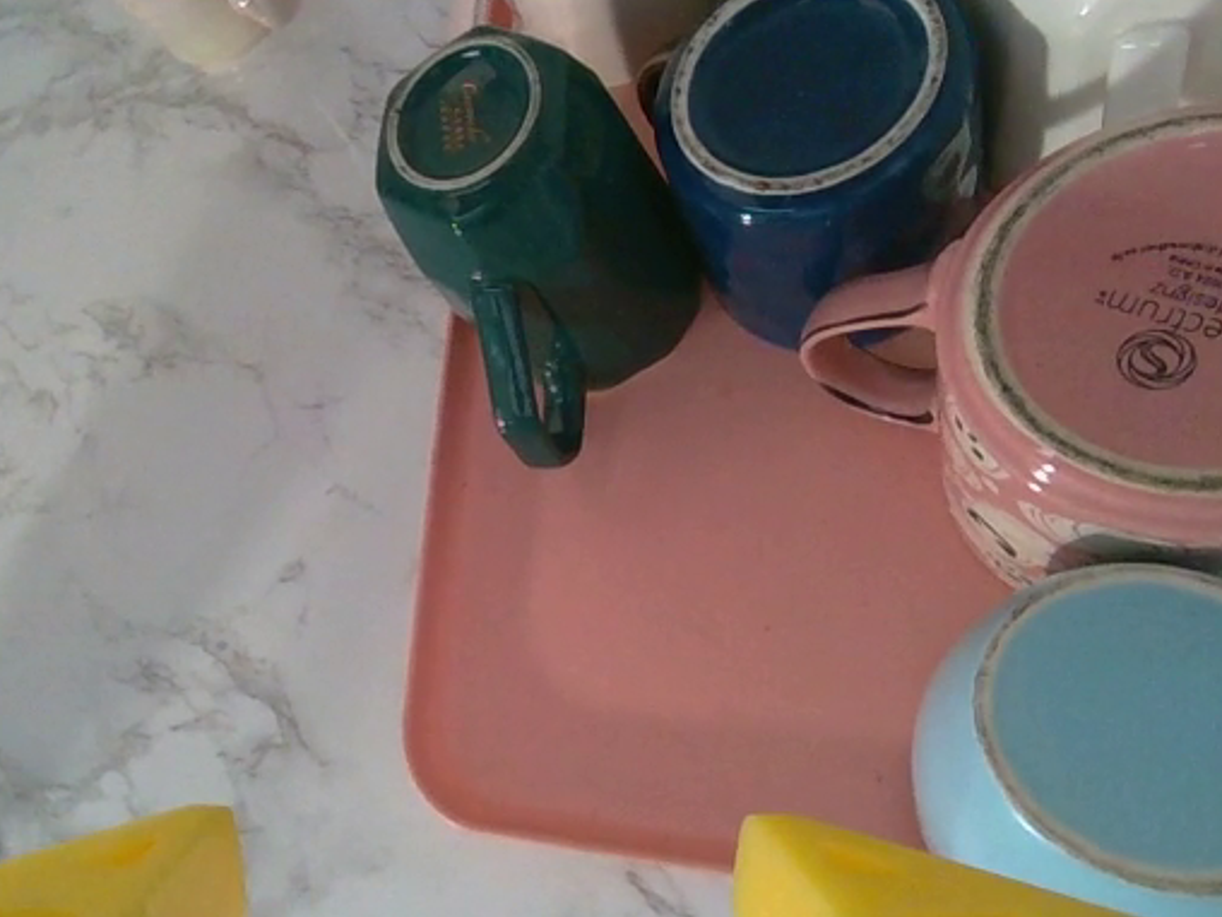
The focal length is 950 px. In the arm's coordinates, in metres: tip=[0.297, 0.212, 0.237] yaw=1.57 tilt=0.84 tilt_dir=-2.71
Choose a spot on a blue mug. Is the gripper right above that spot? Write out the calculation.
Blue mug: at (816, 109)
Spot straight below the gripper: (798, 819)
Error right in the picture ≈ 0.033 m
Error up in the picture ≈ 0.176 m
Picture right, in the arm's axes = (cos(yaw), sin(yaw)) = (cos(1.57), sin(1.57)) = (0.001, 1.000)
Picture up, in the arm's axes = (-sin(yaw), cos(yaw)) = (-1.000, 0.001)
Move = error right × picture right + error up × picture up = 0.033 × (0.001, 1.000) + 0.176 × (-1.000, 0.001) = (-0.176, 0.033) m
Target = tip + move = (0.297, 0.212) + (-0.176, 0.033) = (0.121, 0.245) m
Distance to move = √((-0.176)² + 0.033²) = 0.179 m
Lined up (within 0.02 m)? 0.179 ≥ 0.02, so no
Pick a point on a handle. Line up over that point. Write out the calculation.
Handle: at (544, 434)
Spot straight below the gripper: (798, 819)
Error right in the picture ≈ -0.060 m
Error up in the picture ≈ 0.115 m
Picture right, in the arm's axes = (cos(yaw), sin(yaw)) = (cos(1.57), sin(1.57)) = (0.001, 1.000)
Picture up, in the arm's axes = (-sin(yaw), cos(yaw)) = (-1.000, 0.001)
Move = error right × picture right + error up × picture up = -0.060 × (0.001, 1.000) + 0.115 × (-1.000, 0.001) = (-0.115, -0.060) m
Target = tip + move = (0.297, 0.212) + (-0.115, -0.060) = (0.182, 0.152) m
Distance to move = √((-0.115)² + (-0.060)²) = 0.130 m
Already lined up (within 0.02 m)? 0.130 ≥ 0.02, so no
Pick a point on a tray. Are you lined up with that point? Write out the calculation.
Tray: at (684, 629)
Spot straight below the gripper: (798, 819)
Error right in the picture ≈ -0.030 m
Error up in the picture ≈ 0.059 m
Picture right, in the arm's axes = (cos(yaw), sin(yaw)) = (cos(1.57), sin(1.57)) = (0.001, 1.000)
Picture up, in the arm's axes = (-sin(yaw), cos(yaw)) = (-1.000, 0.001)
Move = error right × picture right + error up × picture up = -0.030 × (0.001, 1.000) + 0.059 × (-1.000, 0.001) = (-0.059, -0.030) m
Target = tip + move = (0.297, 0.212) + (-0.059, -0.030) = (0.238, 0.182) m
Distance to move = √((-0.059)² + (-0.030)²) = 0.066 m
Lined up (within 0.02 m)? 0.066 ≥ 0.02, so no
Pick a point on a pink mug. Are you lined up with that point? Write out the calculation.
Pink mug: at (1086, 398)
Spot straight below the gripper: (798, 819)
Error right in the picture ≈ 0.074 m
Error up in the picture ≈ 0.076 m
Picture right, in the arm's axes = (cos(yaw), sin(yaw)) = (cos(1.57), sin(1.57)) = (0.001, 1.000)
Picture up, in the arm's axes = (-sin(yaw), cos(yaw)) = (-1.000, 0.001)
Move = error right × picture right + error up × picture up = 0.074 × (0.001, 1.000) + 0.076 × (-1.000, 0.001) = (-0.076, 0.074) m
Target = tip + move = (0.297, 0.212) + (-0.076, 0.074) = (0.221, 0.286) m
Distance to move = √((-0.076)² + 0.074²) = 0.106 m
Lined up (within 0.02 m)? 0.106 ≥ 0.02, so no
